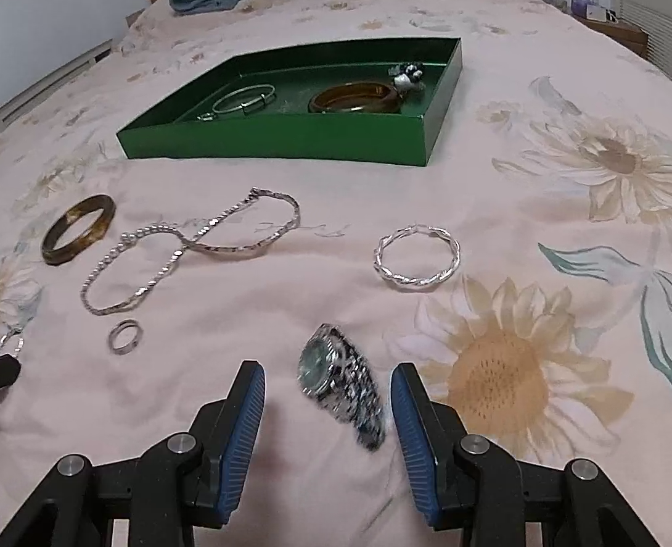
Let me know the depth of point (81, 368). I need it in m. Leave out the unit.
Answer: 0.163
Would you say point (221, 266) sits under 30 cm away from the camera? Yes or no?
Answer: Yes
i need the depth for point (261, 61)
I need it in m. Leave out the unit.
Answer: 0.435
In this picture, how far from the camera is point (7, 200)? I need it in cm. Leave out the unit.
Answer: 36.8
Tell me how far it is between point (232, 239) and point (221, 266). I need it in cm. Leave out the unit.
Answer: 2.0
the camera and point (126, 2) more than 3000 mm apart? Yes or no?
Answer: No
